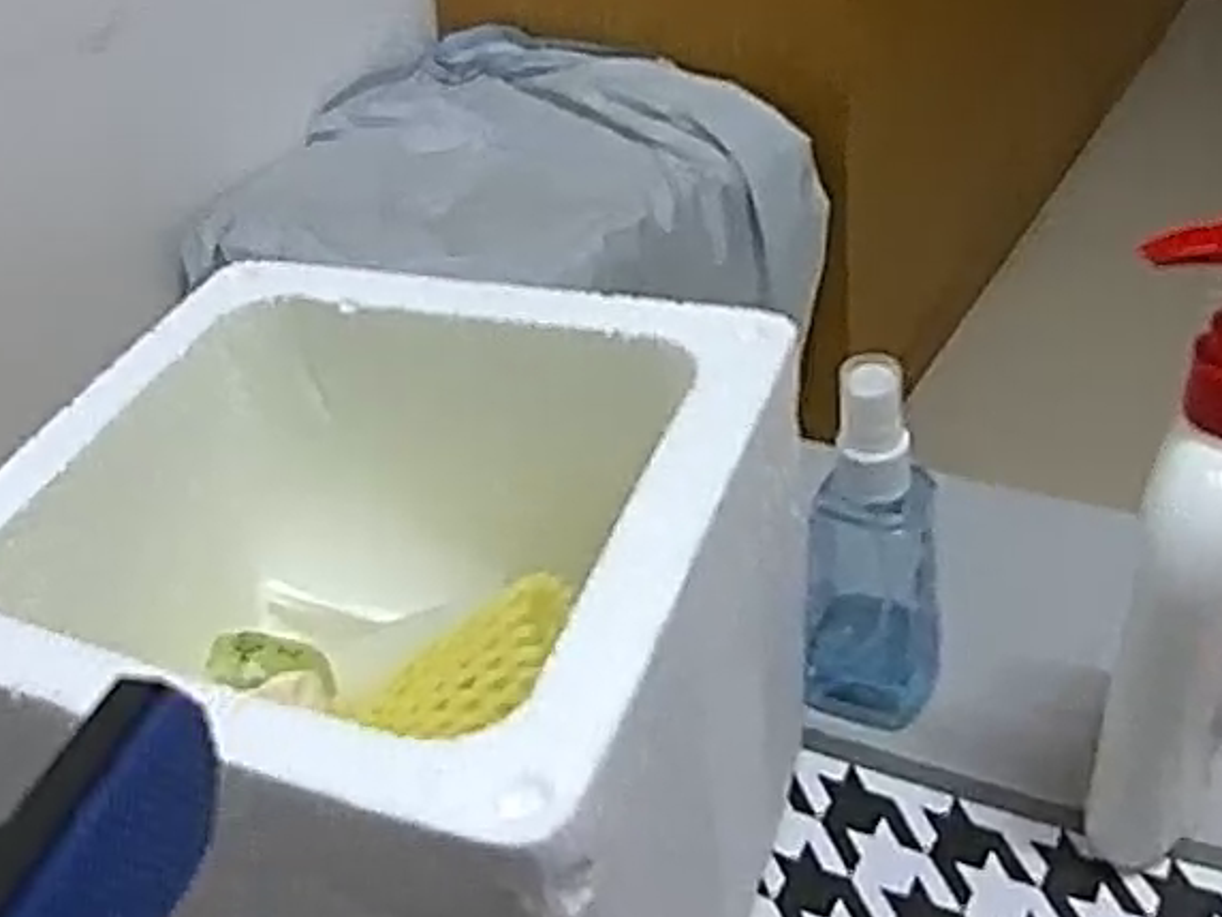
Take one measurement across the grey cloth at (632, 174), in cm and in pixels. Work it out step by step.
Physical span: about 61.3 cm
Edge pixels: (295, 153), (822, 187)
Span in the image = sqrt((822 - 295)^2 + (187 - 153)^2) = 528 px
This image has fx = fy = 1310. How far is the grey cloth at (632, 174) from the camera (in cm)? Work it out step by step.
Depth = focal length * physical span / span in the image = 1310 * 61.3 / 528 = 152.1 cm
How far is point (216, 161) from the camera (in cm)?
139.9
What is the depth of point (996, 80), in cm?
200.7
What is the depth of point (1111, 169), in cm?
256.7
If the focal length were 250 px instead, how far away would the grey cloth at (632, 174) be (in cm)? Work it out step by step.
Depth = focal length * physical span / span in the image = 250 * 61.3 / 528 = 29.0 cm
